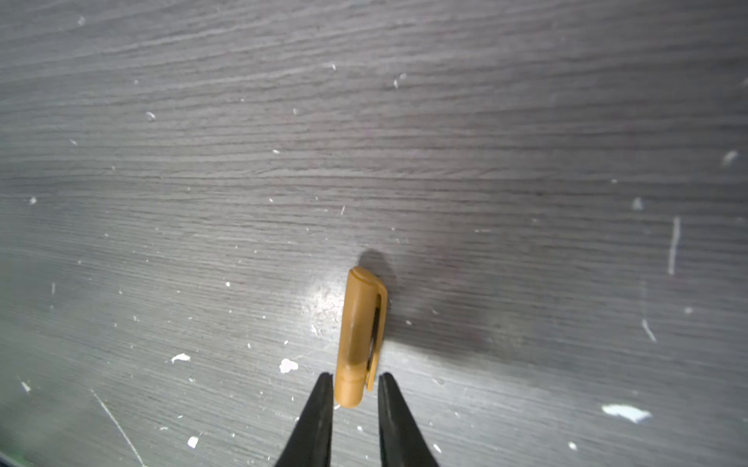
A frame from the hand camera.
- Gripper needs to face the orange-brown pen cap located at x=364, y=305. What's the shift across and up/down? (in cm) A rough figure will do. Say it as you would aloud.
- right: zero centimetres, then up: two centimetres
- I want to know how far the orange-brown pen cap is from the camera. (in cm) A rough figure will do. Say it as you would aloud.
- ten centimetres
